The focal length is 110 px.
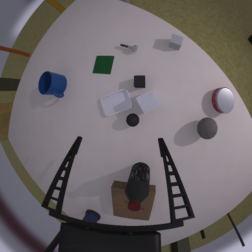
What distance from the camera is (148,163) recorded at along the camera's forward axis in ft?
1.219

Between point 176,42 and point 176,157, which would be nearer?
point 176,42

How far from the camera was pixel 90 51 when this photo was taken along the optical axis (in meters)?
0.342

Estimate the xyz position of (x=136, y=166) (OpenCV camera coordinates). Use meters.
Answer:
(0.033, 0.132, 0.357)

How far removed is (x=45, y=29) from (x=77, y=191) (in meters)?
2.878

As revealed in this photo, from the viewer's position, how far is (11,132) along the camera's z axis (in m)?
0.561

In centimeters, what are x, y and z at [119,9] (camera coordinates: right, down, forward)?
(-3.5, -46.9, 28.5)

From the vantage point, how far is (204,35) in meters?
0.903

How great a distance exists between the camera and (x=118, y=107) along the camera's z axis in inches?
14.00

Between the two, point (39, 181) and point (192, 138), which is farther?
point (39, 181)

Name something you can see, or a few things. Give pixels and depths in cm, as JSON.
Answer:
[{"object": "bolt", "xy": [133, 47], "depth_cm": 29.2}, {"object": "tray", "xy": [116, 102], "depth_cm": 35.4}, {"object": "block", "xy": [139, 81], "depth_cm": 30.0}, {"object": "cube", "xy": [147, 101], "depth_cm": 28.9}, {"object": "bottle", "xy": [137, 186], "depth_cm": 25.6}, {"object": "tile", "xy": [103, 64], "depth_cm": 34.0}]

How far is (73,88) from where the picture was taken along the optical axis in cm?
38.1

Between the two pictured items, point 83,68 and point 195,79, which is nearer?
point 195,79

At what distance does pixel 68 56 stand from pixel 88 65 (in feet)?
0.415

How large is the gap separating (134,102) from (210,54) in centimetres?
145.6

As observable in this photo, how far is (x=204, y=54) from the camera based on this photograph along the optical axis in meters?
0.264

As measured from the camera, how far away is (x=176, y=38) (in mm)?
247

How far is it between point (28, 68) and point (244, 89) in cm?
227.5
